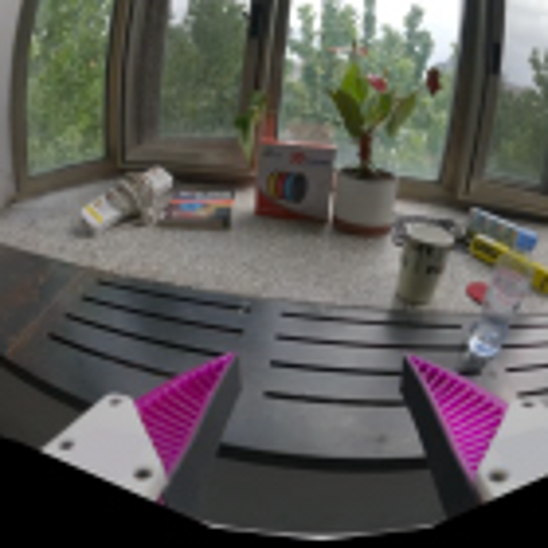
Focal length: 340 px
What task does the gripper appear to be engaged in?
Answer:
Possibly preparing to grasp an object
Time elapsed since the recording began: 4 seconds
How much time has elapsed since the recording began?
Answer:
4 seconds
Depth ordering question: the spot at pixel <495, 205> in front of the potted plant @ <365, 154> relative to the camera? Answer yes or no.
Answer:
No.
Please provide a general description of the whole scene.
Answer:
A gripper with magenta ribbed fingers is held open above a dark slatted surface. Beyond it, a pale speckled ledge holds a potted plant, several boxes and a cup-like container. Windows at the back look out onto green trees.
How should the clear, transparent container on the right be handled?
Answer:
It should be gripped gently and kept upright, so that it is neither crushed nor tipped over.
